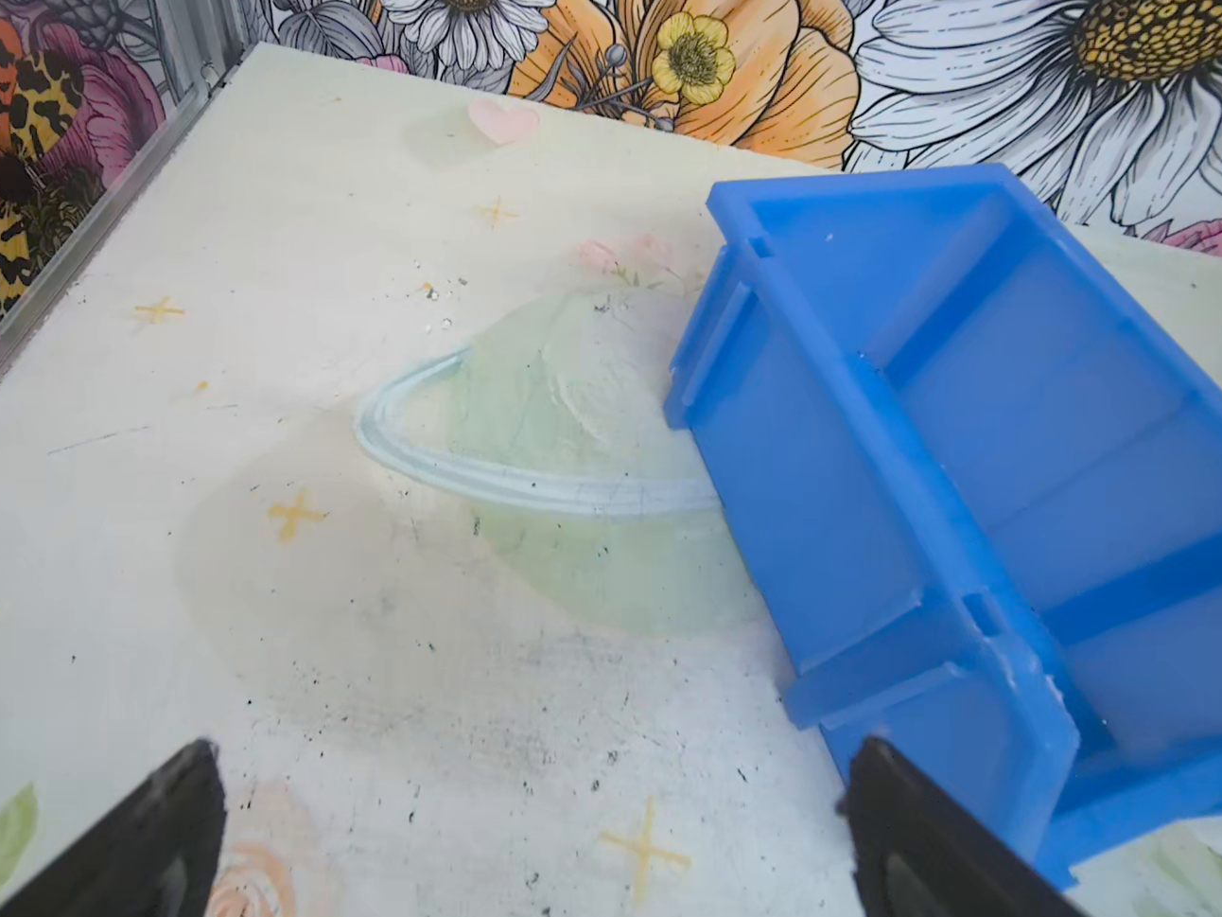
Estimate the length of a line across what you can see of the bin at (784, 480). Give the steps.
Real size ≈ 19.8 cm
Opposite edges: (787, 709), (1168, 334)
Size in pixels = √((1168 − 787)² + (709 − 334)²) = 535 px
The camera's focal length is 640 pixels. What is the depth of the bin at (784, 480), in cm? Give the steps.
Depth = focal length × real size / size in pixels = 640 × 19.8 / 535 = 23.7 cm
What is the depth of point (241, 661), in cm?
25.2
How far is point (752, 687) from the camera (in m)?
0.269
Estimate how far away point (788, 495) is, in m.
0.260
